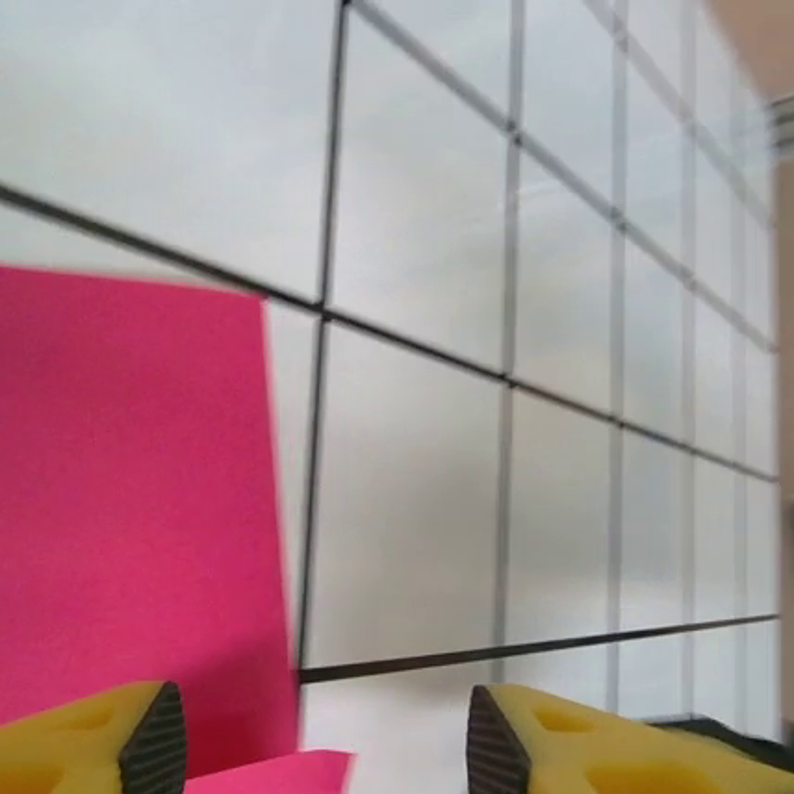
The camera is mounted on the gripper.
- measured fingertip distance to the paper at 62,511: 8.0 centimeters.
